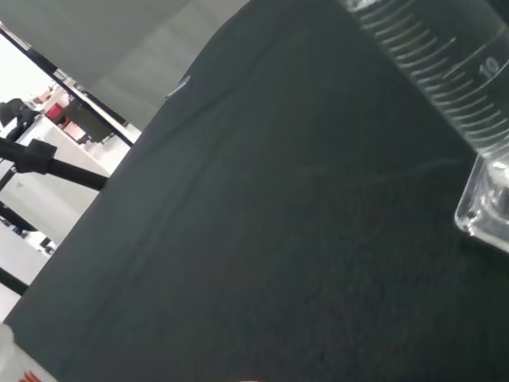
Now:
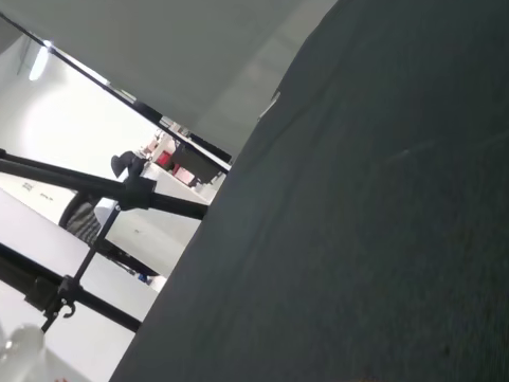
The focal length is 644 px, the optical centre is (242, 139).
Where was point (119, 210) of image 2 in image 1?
[14, 171]
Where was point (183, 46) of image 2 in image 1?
[92, 3]
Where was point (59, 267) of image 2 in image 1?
out of view
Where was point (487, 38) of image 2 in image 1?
[386, 81]
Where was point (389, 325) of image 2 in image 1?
[276, 327]
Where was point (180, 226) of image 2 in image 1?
[65, 185]
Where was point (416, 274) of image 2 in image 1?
[303, 286]
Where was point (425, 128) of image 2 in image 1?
[325, 153]
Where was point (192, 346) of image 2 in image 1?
[84, 319]
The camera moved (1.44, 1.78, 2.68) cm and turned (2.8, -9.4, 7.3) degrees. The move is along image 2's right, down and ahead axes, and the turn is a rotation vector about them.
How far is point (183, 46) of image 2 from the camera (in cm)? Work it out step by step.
Same point in image 1: (92, 3)
Lens distortion: small
Corrected for the turn = (92, 3) rotated by (-2.8, 9.4, -7.3) degrees = (187, 51)
Shift in y = 51 - 46 = 5 px, too small to triangulate
Depth by eye ~ 206.3 cm
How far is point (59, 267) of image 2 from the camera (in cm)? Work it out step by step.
Same point in image 1: out of view, so can't triangulate
Depth by eye ~ 251.1 cm
